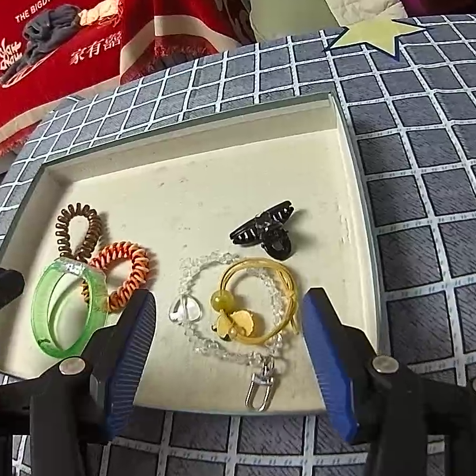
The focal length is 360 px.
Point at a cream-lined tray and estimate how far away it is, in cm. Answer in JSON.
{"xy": [170, 191], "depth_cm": 28.0}
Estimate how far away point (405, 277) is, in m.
0.177
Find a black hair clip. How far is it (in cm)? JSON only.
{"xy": [266, 229], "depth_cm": 20.8}
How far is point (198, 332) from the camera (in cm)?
19.8
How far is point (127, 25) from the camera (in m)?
0.813
